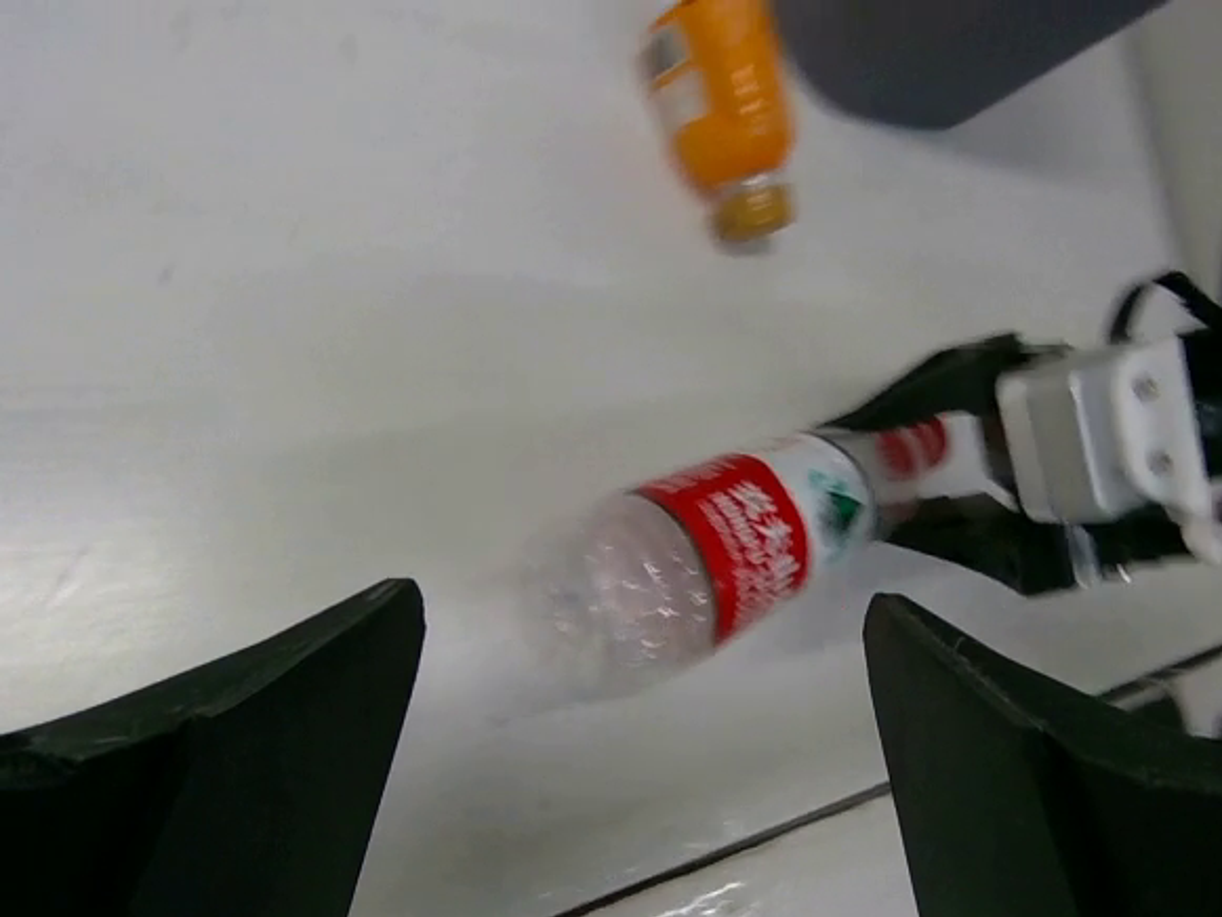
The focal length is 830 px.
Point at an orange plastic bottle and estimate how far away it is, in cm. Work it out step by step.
Position in the image: (711, 57)
Opposite edges: (665, 129), (787, 109)
Size in the image = sqrt((787 - 665)**2 + (129 - 109)**2) = 124 px
Actual size ~ 6.4 cm
Depth = focal length * actual size / size in the image = 830 * 6.4 / 124 = 42.8 cm
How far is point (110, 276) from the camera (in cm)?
29.1
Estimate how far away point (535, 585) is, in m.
0.358
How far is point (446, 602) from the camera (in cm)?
33.6
